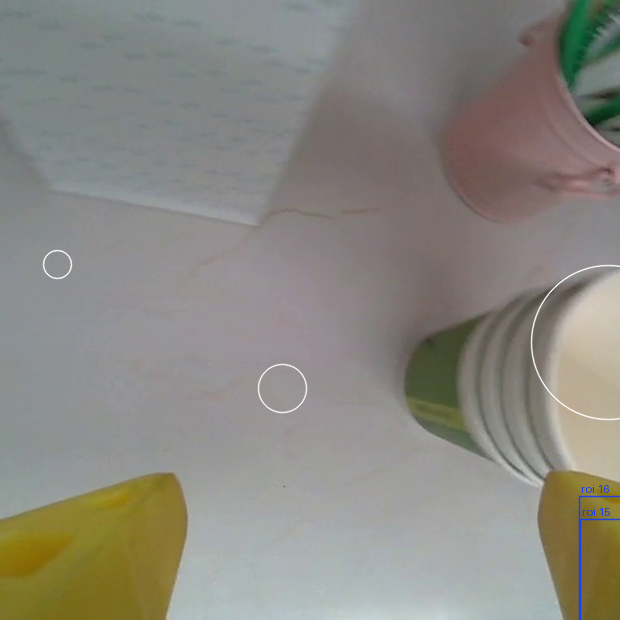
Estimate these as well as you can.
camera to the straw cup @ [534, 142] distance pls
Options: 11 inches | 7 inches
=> 11 inches
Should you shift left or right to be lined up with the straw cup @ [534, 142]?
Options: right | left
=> right
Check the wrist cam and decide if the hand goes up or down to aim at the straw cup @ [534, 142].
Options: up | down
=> up
